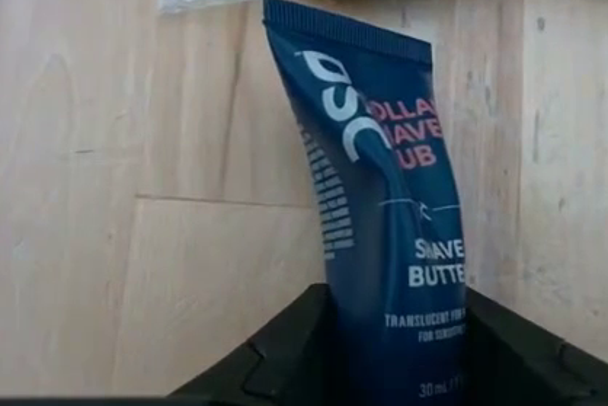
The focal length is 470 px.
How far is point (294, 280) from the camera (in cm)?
10.7
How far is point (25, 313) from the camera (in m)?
0.105
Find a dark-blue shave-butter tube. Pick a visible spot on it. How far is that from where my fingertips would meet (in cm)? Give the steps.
Where the fingertips would meet: at (384, 304), depth ~ 10.9 cm
Dark-blue shave-butter tube: at (355, 67), depth ~ 8.7 cm
Forward = object depth - fingertip depth = 8.7 - 10.9 = -2.2 cm
Right of the fingertips ~ -0.7 cm
Down from the fingertips ~ -4.7 cm
Straight-line distance = sqrt(forward**2 + right**2 + down**2) = sqrt((-2.2)**2 + (-0.7)**2 + (-4.7)**2) = 5.2 cm
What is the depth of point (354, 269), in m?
0.084
